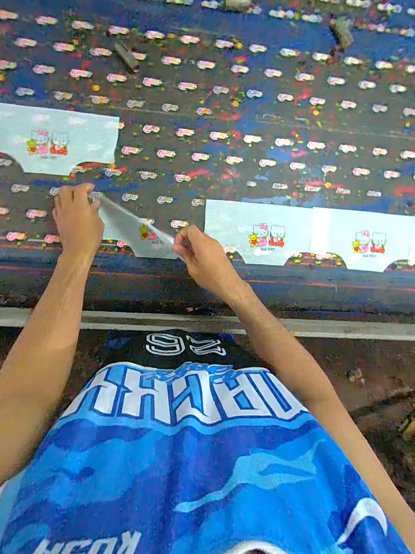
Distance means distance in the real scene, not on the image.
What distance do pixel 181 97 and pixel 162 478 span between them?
636 mm

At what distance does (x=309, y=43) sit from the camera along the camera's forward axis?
52.0cm

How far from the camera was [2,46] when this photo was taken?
0.45 meters

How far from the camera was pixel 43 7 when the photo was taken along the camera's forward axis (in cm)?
44.6

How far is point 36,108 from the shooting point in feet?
1.50

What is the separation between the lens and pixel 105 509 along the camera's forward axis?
0.523 feet

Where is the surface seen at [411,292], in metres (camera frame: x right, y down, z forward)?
(0.529, 0.035, 0.629)

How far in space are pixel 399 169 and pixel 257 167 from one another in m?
0.35

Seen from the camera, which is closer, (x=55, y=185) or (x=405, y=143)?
(x=55, y=185)

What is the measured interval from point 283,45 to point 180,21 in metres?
0.24

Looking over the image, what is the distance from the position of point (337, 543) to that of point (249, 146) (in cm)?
59.0

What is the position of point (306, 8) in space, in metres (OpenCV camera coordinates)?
(0.232, -0.630, 0.517)

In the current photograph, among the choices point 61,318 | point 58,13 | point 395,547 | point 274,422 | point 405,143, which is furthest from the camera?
point 405,143

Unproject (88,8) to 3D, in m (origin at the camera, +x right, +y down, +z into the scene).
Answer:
(-0.257, -0.582, 0.454)

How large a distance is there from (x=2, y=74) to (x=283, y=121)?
24.49 inches

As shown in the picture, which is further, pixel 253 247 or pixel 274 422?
pixel 253 247

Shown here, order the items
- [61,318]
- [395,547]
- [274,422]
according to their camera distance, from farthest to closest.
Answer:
[61,318]
[274,422]
[395,547]

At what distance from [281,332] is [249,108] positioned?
0.49 meters

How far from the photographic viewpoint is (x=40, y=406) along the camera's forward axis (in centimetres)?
31.4

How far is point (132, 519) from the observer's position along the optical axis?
6.14 inches

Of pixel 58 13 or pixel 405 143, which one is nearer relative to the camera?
pixel 58 13

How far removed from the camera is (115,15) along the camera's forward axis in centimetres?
46.2

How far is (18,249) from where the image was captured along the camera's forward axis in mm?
469
